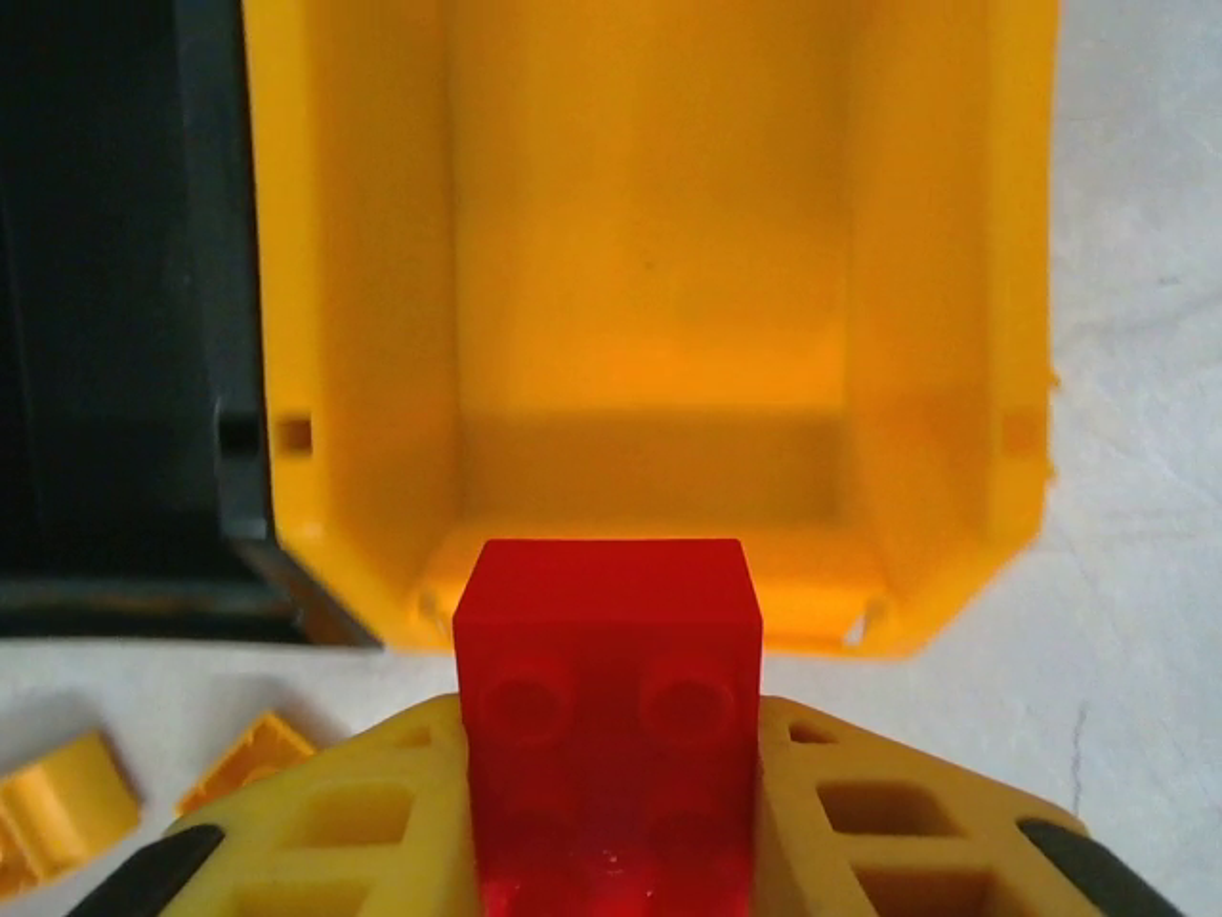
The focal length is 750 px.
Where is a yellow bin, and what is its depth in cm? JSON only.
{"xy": [621, 268], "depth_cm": 18.8}
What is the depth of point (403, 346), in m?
0.156
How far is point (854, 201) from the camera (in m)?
0.181
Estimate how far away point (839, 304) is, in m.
0.185
